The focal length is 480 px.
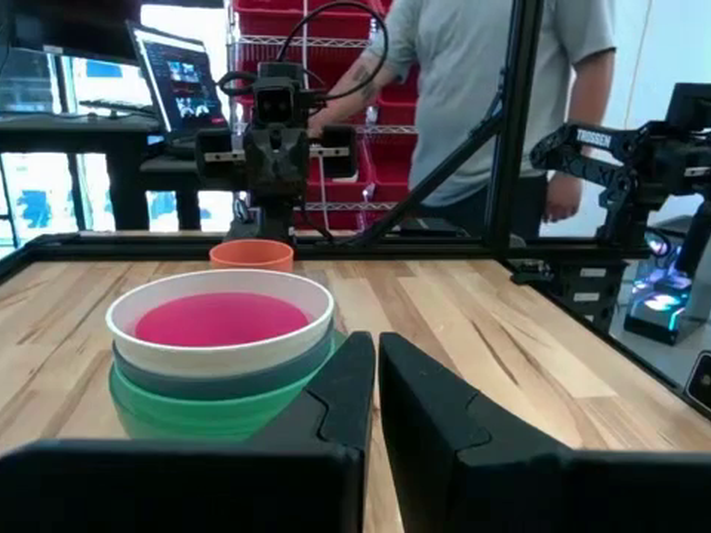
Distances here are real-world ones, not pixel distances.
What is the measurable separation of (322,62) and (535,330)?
1.838m

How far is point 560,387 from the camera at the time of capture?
453mm

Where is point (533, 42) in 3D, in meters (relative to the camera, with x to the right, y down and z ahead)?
(0.273, -0.345, 0.752)

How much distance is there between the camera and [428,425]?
0.068 meters

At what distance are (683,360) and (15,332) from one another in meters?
2.510

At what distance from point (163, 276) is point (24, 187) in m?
3.126

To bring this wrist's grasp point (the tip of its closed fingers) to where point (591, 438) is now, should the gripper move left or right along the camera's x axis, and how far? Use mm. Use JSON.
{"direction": "right", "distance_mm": 180}

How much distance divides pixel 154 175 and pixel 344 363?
1098mm

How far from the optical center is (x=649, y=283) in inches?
97.82

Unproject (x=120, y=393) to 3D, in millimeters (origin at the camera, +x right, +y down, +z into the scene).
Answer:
(-141, 76, 278)

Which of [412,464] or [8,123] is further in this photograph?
[8,123]

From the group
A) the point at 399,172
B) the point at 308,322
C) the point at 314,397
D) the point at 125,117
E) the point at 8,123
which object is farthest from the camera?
the point at 399,172

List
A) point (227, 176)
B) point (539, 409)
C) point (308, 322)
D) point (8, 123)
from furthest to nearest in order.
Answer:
1. point (8, 123)
2. point (227, 176)
3. point (539, 409)
4. point (308, 322)

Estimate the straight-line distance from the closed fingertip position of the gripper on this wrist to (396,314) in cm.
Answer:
48.1

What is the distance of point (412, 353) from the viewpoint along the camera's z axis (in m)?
0.093

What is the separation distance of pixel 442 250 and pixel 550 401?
42.1 cm

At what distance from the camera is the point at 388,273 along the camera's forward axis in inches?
28.69

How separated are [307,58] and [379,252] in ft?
5.118

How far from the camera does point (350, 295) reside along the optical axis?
25.10 inches

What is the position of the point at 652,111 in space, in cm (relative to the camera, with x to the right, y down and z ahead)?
(168.1, -87.9, 280.3)

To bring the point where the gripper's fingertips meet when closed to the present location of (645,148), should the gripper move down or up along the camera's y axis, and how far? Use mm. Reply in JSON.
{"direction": "up", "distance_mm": 204}

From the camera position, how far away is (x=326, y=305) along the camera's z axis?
32.9cm

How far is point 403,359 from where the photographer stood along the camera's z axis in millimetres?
89

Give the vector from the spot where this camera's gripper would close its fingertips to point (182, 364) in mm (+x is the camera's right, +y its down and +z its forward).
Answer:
(-98, 33, 145)

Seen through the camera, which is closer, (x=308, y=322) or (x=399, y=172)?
(x=308, y=322)

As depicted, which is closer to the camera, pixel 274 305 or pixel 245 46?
pixel 274 305

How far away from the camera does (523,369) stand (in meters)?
0.479
